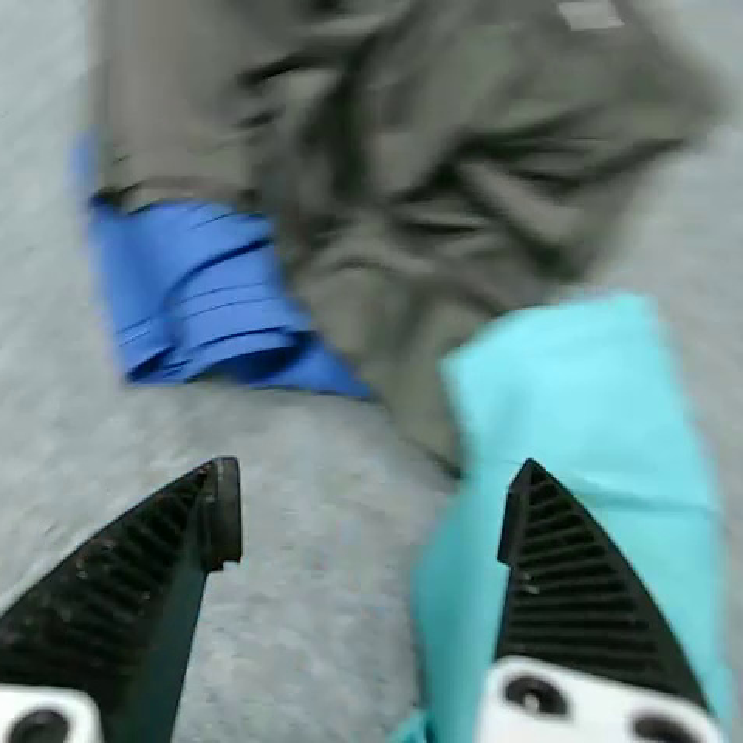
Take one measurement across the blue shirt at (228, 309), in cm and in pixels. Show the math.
Real span ≈ 6.5 cm
Edges: (223, 375), (236, 211)
Apparent span = √((236 - 223)² + (375 - 211)²) = 165 px
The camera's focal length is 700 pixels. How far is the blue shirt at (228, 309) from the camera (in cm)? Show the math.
Distance from the camera = focal length · real span / apparent span = 700 · 6.5 / 165 = 27.6 cm
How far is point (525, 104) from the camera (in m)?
0.31
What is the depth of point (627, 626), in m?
0.09
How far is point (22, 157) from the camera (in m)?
0.29
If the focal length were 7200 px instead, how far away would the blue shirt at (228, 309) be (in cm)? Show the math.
Distance from the camera = focal length · real span / apparent span = 7200 · 6.5 / 165 = 283.6 cm
